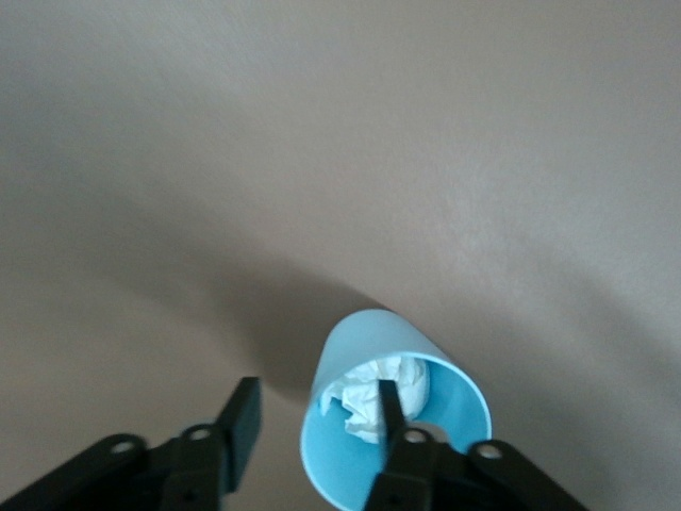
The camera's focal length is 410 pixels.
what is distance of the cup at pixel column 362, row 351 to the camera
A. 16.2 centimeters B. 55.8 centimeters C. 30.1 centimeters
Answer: A
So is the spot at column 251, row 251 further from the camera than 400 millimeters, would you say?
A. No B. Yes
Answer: A
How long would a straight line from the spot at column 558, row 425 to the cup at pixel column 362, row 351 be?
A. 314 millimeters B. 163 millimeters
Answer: B
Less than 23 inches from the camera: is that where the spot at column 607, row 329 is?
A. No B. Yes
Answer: B
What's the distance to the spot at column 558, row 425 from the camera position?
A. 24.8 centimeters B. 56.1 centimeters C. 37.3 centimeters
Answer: A
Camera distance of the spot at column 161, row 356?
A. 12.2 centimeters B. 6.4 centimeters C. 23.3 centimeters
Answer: C
